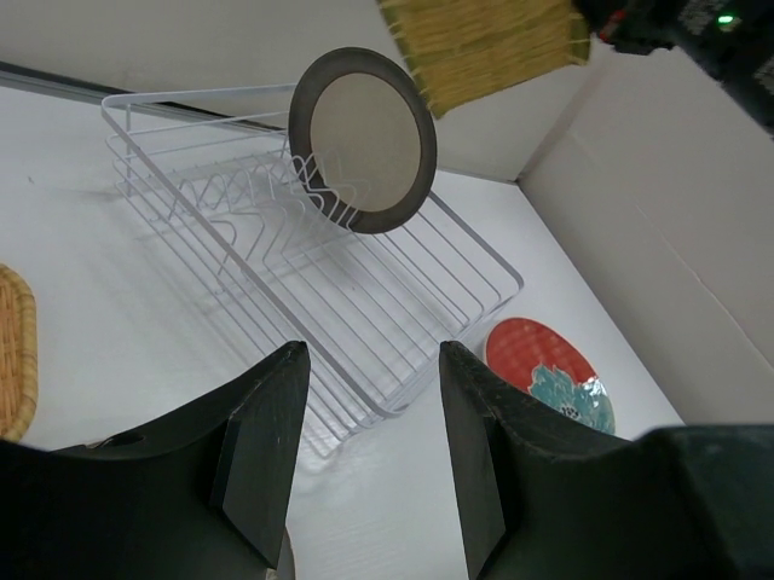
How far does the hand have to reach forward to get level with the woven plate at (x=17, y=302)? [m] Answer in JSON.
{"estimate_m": 0.150}

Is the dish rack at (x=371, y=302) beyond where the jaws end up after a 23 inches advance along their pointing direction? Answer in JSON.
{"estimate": false}

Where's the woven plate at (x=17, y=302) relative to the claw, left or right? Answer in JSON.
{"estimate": "left"}

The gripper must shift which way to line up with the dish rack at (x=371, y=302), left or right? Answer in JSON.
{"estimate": "left"}

